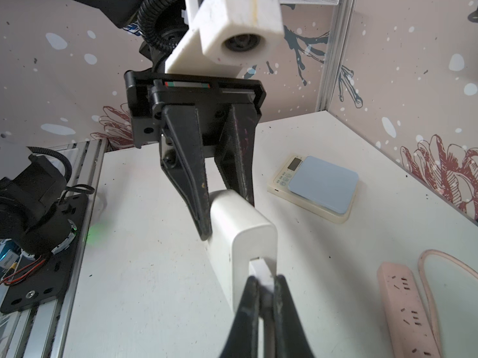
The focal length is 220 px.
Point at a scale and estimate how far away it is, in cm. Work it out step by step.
Position in the image: (311, 182)
Endpoints: (277, 171), (353, 200)
Size in pixels = sqrt((353 - 277)^2 + (200 - 171)^2) = 81 px
Real size ≈ 17.2 cm
Depth = focal length * real size / size in pixels = 220 * 17.2 / 81 = 46.7 cm
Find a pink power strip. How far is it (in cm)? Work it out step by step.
Position in the image: (414, 343)
Endpoints: (386, 318), (423, 306)
Size in pixels = sqrt((423 - 386)^2 + (318 - 306)^2) = 39 px
Real size ≈ 5.2 cm
Depth = focal length * real size / size in pixels = 220 * 5.2 / 39 = 29.3 cm
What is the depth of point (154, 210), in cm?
43.8
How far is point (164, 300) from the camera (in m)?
0.32
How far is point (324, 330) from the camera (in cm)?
29.9
